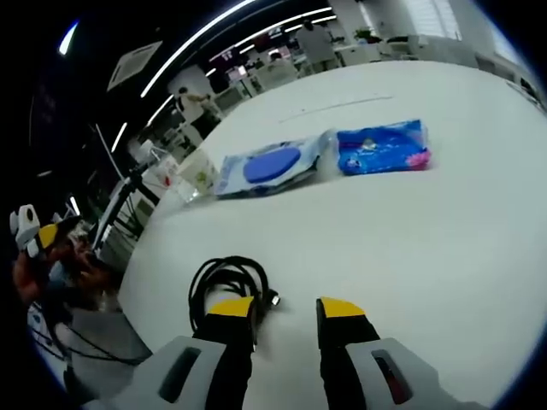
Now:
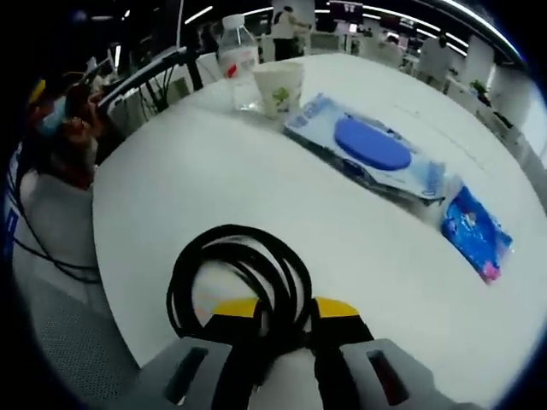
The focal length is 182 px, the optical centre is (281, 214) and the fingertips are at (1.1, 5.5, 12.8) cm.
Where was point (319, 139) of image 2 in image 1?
[237, 188]
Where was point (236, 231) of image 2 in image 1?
[220, 263]
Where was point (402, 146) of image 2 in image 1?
[291, 148]
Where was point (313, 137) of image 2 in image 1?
[234, 189]
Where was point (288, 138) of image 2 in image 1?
[224, 200]
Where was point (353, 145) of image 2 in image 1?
[257, 176]
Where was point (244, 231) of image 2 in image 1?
[224, 261]
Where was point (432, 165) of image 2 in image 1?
[313, 142]
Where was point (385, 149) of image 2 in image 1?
[278, 161]
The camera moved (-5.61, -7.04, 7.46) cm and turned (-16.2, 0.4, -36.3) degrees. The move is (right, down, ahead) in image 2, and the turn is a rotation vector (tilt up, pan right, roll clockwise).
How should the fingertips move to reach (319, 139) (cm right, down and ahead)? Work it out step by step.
Match in image 1: (237, 188)
Lens distortion: too large to triangulate
Depth by eye ≈ 20.1 cm
Right of the camera ≈ 4.5 cm
Down from the camera ≈ -8.9 cm
Offset = (right, down, depth) - fingertips = (4.5, -8.9, 20.1) - (1.1, 5.5, 12.8) = (3.4, -14.4, 7.3) cm
Would the fingertips close on that exact spot? no
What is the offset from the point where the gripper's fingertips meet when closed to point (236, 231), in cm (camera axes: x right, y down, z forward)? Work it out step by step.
Match in image 1: (220, 263)
Lens distortion: small
Without the rotation = (220, 263) rotated by (16.2, -0.4, 36.3) degrees = (218, 168)
Shift in y = 168 - 231 = -63 px
Pixels from centre = 168 - 214 = -46 px
Depth = (focal length * move down - pixels from centre * move ahead) / shift = (182 * (-7.04) - (-46) * 7.46) / (-63) = (-1281.28 - (-343.16)) / (-63) = -938.12 / (-63) = 14.9 cm
Right of the camera ≈ -3.8 cm
Down from the camera ≈ 1.5 cm
Offset = (right, down, depth) - fingertips = (-3.8, 1.5, 14.9) - (1.1, 5.5, 12.8) = (-4.9, -4.0, 2.1) cm
Would the fingertips close on that exact spot? no
